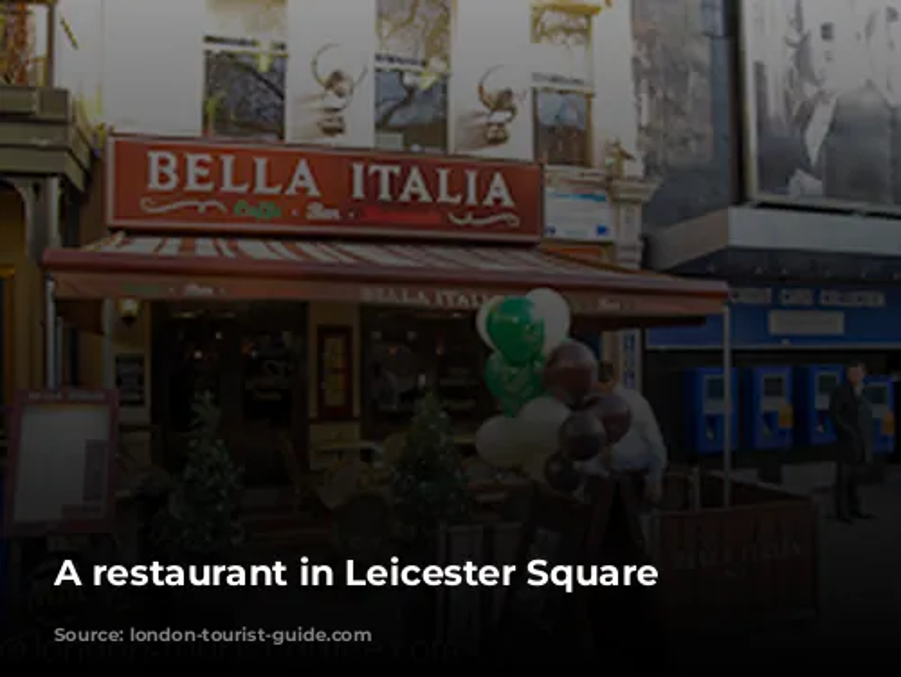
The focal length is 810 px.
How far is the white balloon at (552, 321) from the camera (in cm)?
479.3
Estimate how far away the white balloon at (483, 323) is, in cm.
502.5
